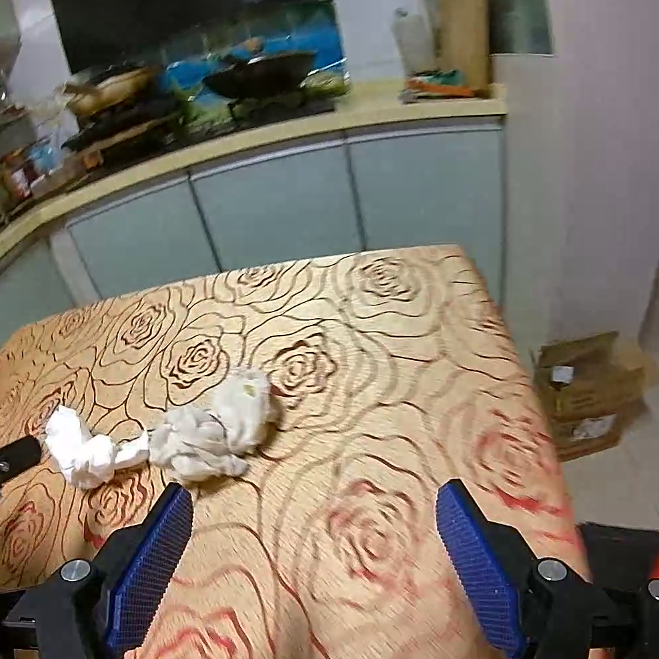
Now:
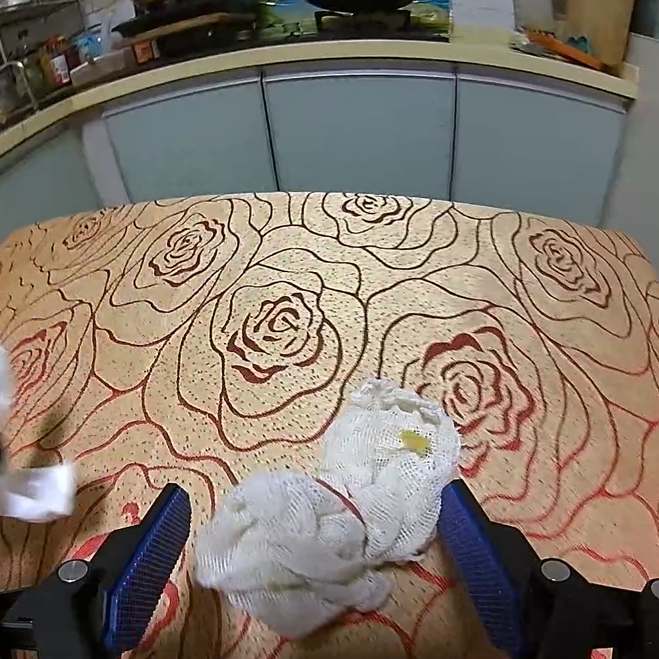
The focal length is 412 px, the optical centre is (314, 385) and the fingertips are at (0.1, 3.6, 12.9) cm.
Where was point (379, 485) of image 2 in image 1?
[233, 412]
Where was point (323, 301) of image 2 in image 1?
[221, 340]
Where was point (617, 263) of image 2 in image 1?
[431, 267]
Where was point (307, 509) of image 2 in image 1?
[192, 418]
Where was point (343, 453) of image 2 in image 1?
[217, 400]
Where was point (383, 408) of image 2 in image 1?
[238, 378]
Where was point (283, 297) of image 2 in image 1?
[199, 343]
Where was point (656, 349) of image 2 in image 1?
[447, 316]
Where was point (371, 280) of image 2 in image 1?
[250, 322]
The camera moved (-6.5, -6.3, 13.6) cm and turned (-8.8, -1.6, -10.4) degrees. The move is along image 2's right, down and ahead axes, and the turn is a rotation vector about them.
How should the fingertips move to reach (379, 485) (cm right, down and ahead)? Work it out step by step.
Match in image 1: (233, 412)
Lens distortion: small
With the camera's turn undone = (233, 412) rotated by (8.8, 1.6, 10.4) degrees = (247, 335)
Shift in y = 335 - 485 = -150 px
Pixels from centre = 335 - 385 = -50 px
Depth = (focal length * move down - pixels from centre * move ahead) / shift = (412 * (-6.3) - (-50) * 13.6) / (-150) = (-2595.6 - (-680)) / (-150) = -1915.6 / (-150) = 12.8 cm
Right of the camera = (x - centre x) * depth / focal length = (379 - 314) * 12.8 / 412 = 2.0 cm
Down from the camera = (y - centre y) * depth / focal length = (485 - 385) * 12.8 / 412 = 3.1 cm
From the fingertips = (right, down, depth) - fingertips = (2.0, 3.1, 12.8) - (0.1, 3.6, 12.9) = (1.9, -0.5, -0.1) cm
If I closed now, would that point be between the fingertips? yes
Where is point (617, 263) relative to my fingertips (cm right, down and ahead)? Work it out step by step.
Match in image 1: (431, 267)
Lens distortion: too large to triangulate
Depth ~ 22.5 cm
Right of the camera ~ 21.6 cm
Down from the camera ~ -8.7 cm
From the fingertips = (right, down, depth) - fingertips = (21.6, -8.7, 22.5) - (0.1, 3.6, 12.9) = (21.5, -12.3, 9.6) cm
If I closed now, would that point be between the fingertips? no
